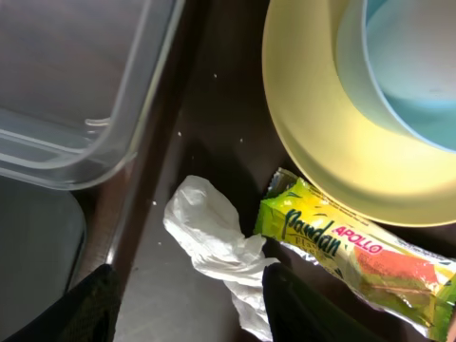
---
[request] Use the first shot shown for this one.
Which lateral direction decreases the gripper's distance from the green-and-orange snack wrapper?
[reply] Right.
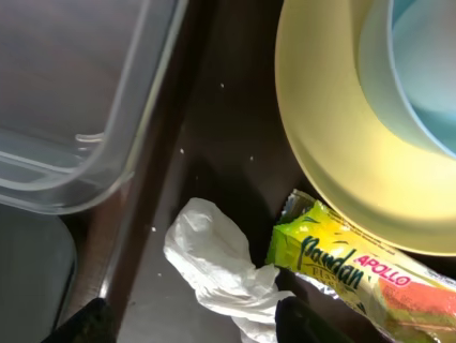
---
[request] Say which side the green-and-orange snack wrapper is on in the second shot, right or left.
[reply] Right.
